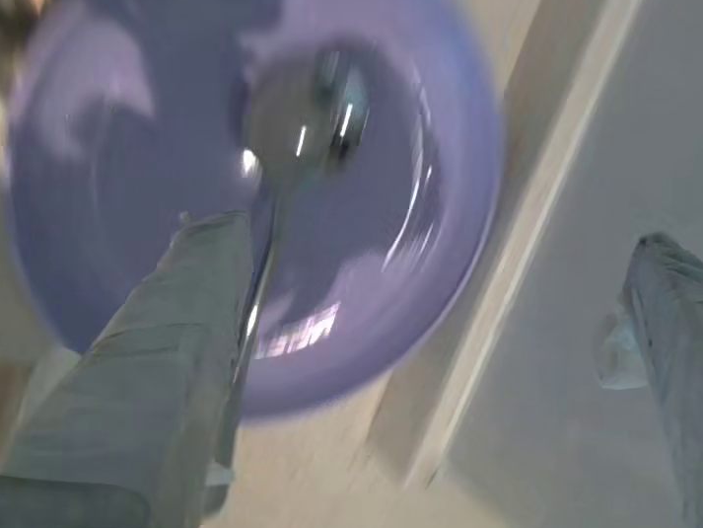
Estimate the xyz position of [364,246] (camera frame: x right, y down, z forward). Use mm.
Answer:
(6, -8, 299)

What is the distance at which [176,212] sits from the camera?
0.260 m

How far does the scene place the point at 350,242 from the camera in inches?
11.66

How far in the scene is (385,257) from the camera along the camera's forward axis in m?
0.304

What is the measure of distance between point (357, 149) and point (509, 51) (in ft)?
0.315

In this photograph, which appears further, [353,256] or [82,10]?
[353,256]

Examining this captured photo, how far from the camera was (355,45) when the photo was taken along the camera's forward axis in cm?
27.1

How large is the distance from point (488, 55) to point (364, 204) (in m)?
0.096

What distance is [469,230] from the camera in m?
0.302

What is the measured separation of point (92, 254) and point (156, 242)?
0.082ft

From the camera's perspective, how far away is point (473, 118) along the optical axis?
0.288 meters

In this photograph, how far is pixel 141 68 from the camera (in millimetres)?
231

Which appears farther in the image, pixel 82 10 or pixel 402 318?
pixel 402 318

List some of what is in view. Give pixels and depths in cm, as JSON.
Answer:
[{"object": "metal spoon", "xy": [305, 122], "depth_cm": 26.8}, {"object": "lilac plate", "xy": [140, 122], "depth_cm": 24.1}]

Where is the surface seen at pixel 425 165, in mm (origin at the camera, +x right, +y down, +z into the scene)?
(35, -46, 298)

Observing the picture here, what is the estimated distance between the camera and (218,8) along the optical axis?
0.235 metres

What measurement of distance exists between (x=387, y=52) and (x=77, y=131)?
12.9 centimetres
